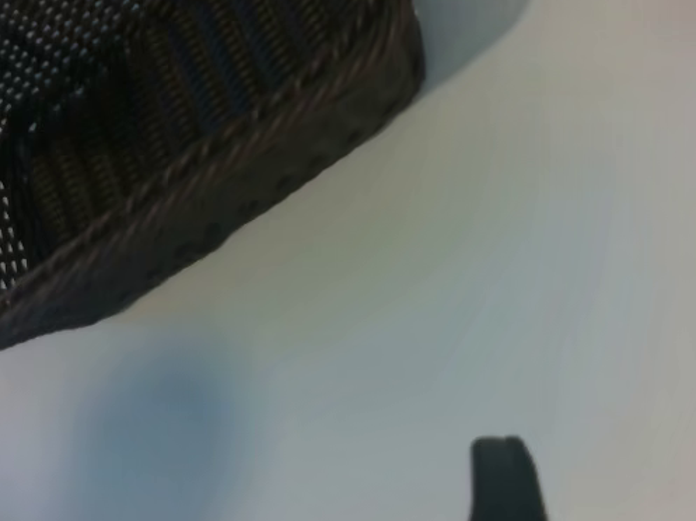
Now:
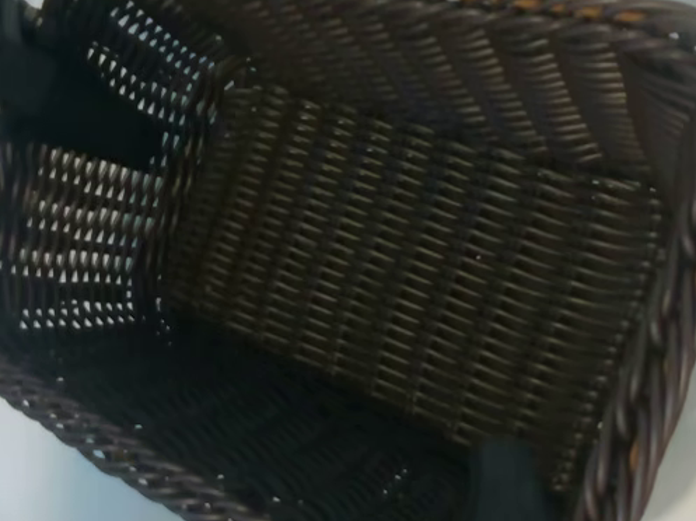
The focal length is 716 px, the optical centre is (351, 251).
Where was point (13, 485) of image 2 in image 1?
[32, 462]
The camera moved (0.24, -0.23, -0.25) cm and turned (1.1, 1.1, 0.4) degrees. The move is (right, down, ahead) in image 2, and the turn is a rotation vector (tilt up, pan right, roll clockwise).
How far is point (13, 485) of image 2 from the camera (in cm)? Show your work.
Same point in image 1: (32, 462)
Lens distortion: small
Without the rotation = (32, 462) rotated by (-1.1, -1.1, -0.4) degrees = (15, 481)
Shift in y = 481 − 485 = -4 px, too small to triangulate
Depth by eye ≈ 40.9 cm
